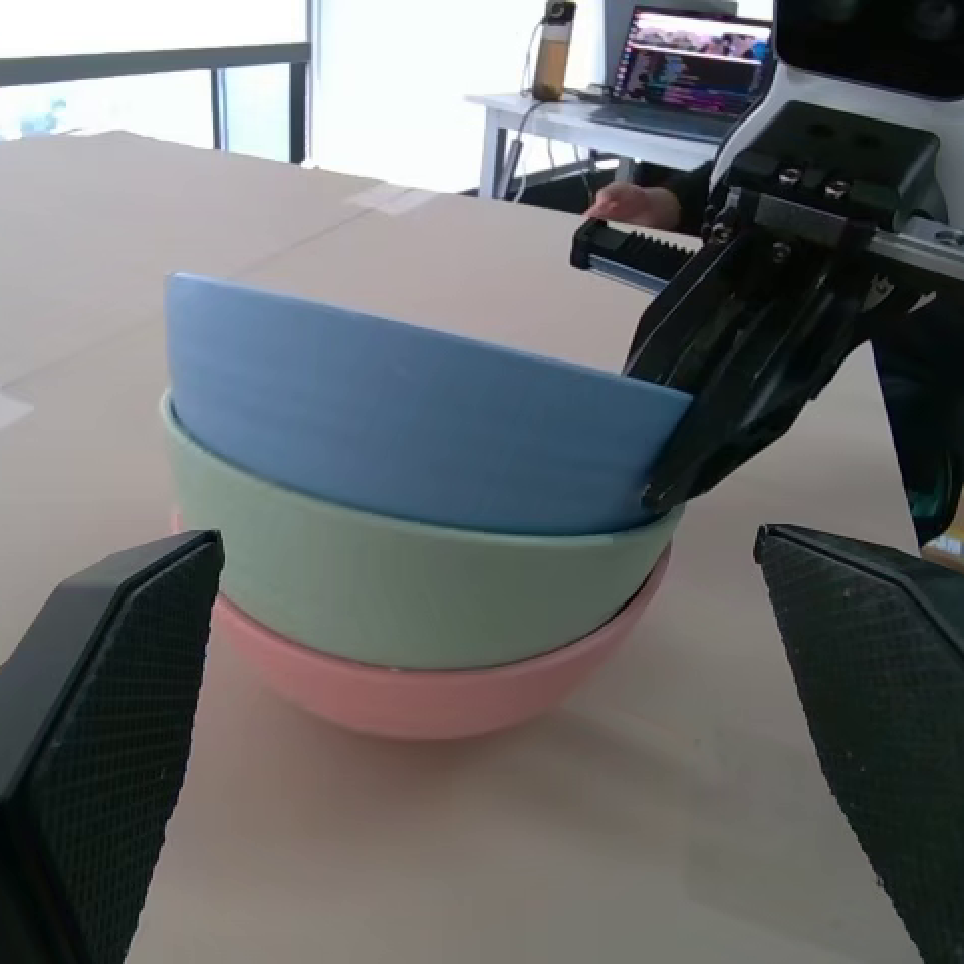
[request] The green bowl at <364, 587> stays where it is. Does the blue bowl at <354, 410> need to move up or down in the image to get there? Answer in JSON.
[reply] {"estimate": "down"}
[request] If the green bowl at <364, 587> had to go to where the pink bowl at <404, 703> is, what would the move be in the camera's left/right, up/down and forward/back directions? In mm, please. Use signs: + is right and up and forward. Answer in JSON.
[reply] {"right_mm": 8, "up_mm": -29, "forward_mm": 16}
